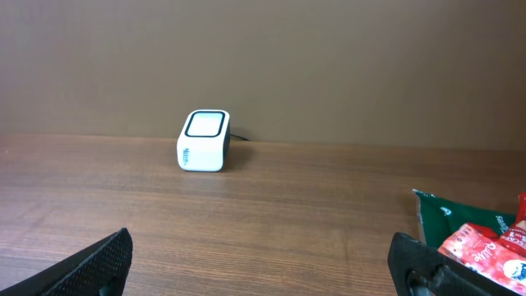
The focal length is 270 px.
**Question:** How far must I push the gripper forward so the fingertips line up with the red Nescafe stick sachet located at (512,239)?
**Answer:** 17.2 cm

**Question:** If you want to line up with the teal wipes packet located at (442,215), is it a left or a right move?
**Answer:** right

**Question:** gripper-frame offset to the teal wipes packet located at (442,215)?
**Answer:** right: 25.6 cm, down: 17.2 cm and forward: 23.1 cm

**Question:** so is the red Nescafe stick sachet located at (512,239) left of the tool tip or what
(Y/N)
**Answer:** N

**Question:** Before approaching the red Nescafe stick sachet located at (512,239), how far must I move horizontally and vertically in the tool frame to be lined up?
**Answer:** right: 29.9 cm and down: 16.0 cm

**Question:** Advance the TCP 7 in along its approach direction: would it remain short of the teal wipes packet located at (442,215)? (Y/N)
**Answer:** Y

